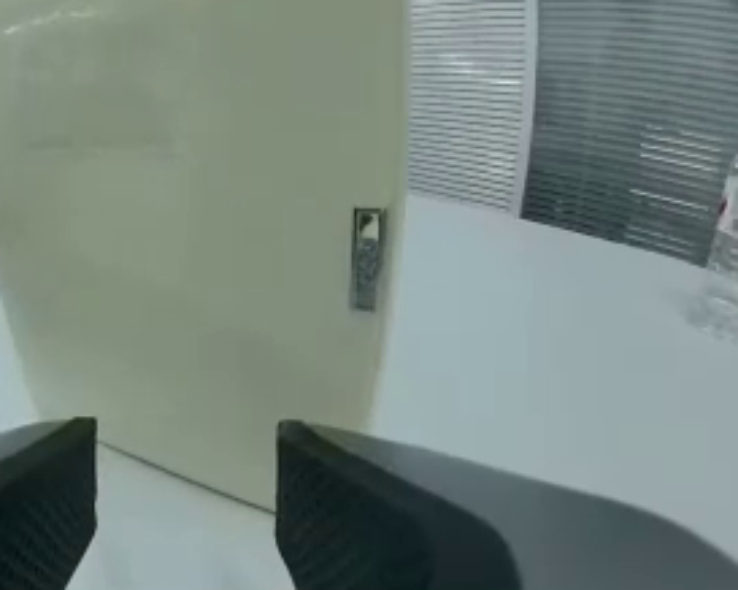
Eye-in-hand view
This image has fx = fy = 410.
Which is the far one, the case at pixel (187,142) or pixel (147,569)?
Pixel (147,569), by depth.
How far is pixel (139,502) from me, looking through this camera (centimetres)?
20.8 centimetres.
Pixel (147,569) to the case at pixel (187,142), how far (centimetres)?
21.4 centimetres
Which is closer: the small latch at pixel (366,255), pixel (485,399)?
That would be the small latch at pixel (366,255).
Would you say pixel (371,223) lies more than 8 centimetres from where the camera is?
Yes
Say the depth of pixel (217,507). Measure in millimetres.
Close to 222 millimetres.
